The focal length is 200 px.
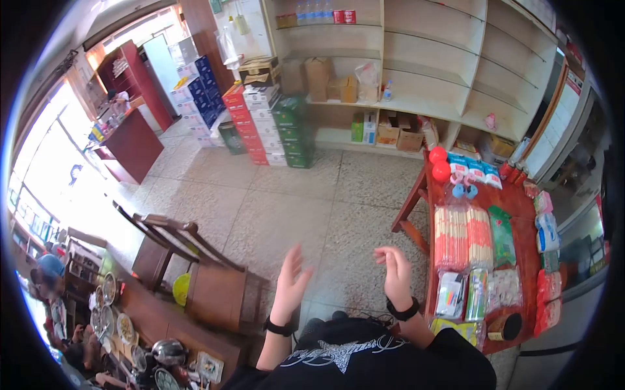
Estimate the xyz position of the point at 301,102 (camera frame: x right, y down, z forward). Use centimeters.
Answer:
(-9.0, -76.8, 153.8)

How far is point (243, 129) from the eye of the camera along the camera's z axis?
165.8 cm

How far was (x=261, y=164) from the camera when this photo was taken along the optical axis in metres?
2.021

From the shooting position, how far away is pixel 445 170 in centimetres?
72.9

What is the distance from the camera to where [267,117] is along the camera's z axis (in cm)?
149.7

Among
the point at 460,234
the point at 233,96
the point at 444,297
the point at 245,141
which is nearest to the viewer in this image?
the point at 444,297

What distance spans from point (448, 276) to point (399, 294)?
1.185ft

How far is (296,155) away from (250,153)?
1.762 ft

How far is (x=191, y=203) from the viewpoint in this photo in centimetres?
189.1

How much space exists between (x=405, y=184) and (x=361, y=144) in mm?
575

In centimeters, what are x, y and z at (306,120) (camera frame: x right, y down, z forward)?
(-4.9, -64.8, 165.9)

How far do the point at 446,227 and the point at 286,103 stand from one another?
1.391m

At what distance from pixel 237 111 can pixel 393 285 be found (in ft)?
5.426

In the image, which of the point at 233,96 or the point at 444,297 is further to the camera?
the point at 233,96

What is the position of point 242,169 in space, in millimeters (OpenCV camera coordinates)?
(-755, -274, 2051)

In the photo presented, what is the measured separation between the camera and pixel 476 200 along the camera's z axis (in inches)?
27.00

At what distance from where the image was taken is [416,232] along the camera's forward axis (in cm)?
131.0

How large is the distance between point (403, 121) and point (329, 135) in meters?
0.756

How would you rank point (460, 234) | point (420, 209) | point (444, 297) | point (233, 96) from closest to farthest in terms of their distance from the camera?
point (444, 297), point (460, 234), point (233, 96), point (420, 209)

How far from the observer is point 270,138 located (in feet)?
5.586

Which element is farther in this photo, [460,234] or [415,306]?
[460,234]

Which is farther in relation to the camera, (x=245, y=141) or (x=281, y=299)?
(x=245, y=141)

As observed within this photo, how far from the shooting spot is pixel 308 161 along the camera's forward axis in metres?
1.909
